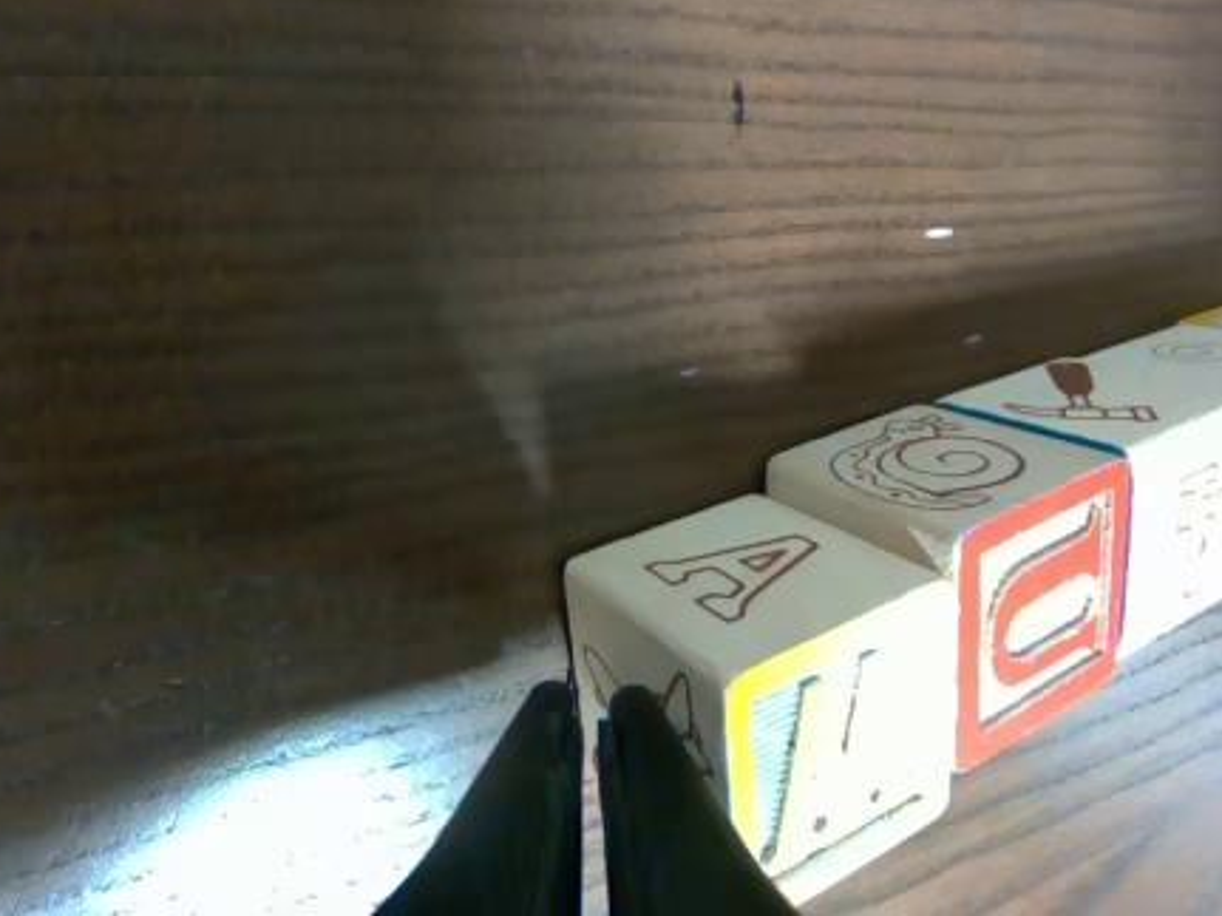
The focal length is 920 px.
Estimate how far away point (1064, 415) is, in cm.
12.3
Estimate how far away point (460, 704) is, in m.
0.11
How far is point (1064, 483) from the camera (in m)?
0.10
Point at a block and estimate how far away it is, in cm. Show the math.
Pixel: (744, 608)
Edge pixels: (621, 542), (946, 803)
Size in pixels = √((946 − 621)² + (803 − 542)²) = 417 px
Physical size ≈ 4.6 cm
Depth = focal length × physical size ÷ size in pixels = 920 × 4.6 ÷ 417 = 10.1 cm
